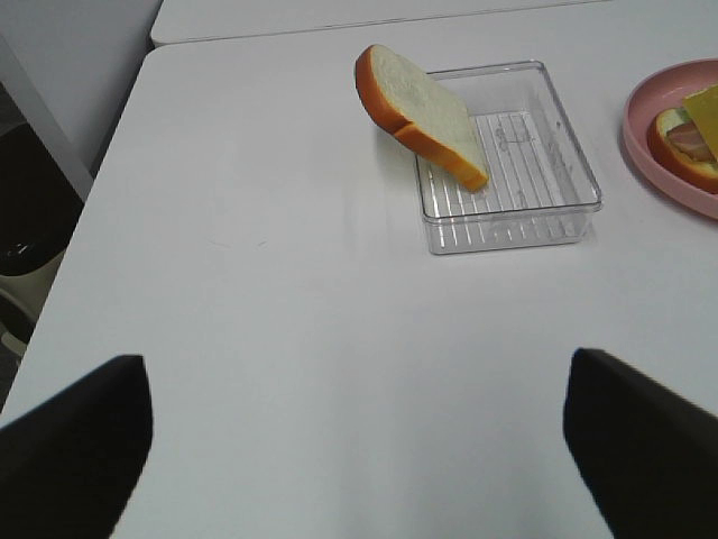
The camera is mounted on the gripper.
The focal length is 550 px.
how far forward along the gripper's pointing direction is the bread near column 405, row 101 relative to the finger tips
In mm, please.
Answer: About 352 mm along the axis.
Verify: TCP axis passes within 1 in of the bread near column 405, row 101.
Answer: No
